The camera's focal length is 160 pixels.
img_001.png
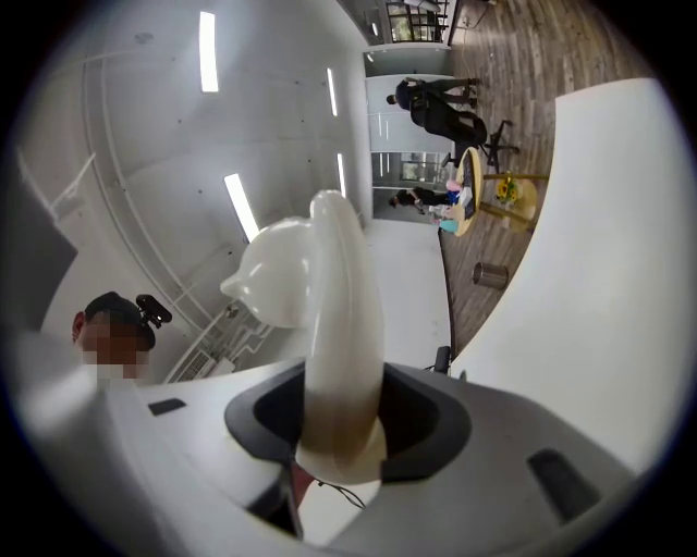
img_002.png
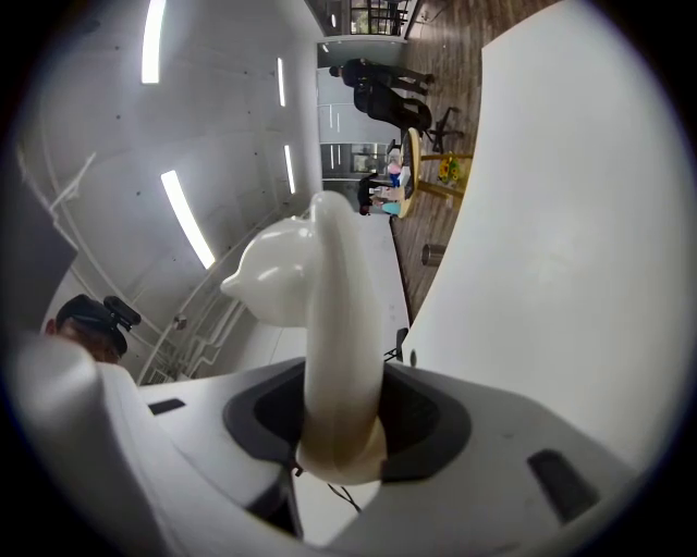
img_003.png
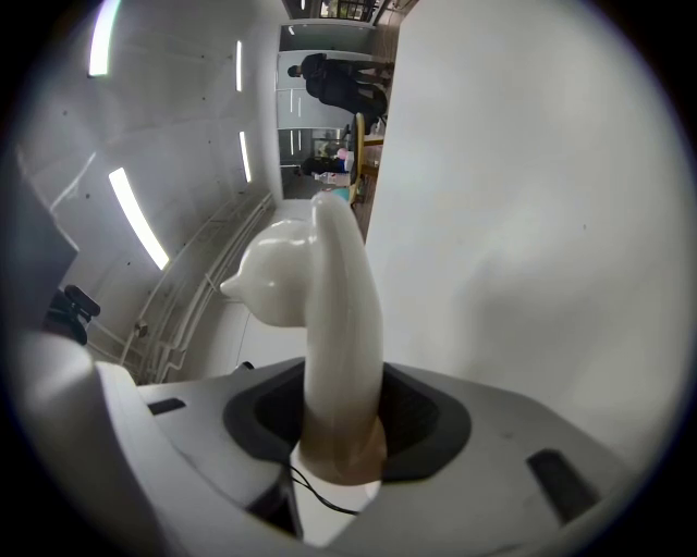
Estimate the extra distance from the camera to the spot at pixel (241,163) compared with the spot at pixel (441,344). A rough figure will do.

Compared with the spot at pixel (441,344), the spot at pixel (241,163) is farther from the lens by 3.6 m.

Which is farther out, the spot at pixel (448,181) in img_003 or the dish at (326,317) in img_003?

For the spot at pixel (448,181) in img_003 versus the dish at (326,317) in img_003, the deeper object is the spot at pixel (448,181) in img_003.

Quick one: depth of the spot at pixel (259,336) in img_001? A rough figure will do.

Along the camera's viewing axis, the spot at pixel (259,336) in img_001 is 2.1 m out.

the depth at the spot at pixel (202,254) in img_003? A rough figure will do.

The z-distance from the camera to the spot at pixel (202,254) in img_003 is 2.8 m.

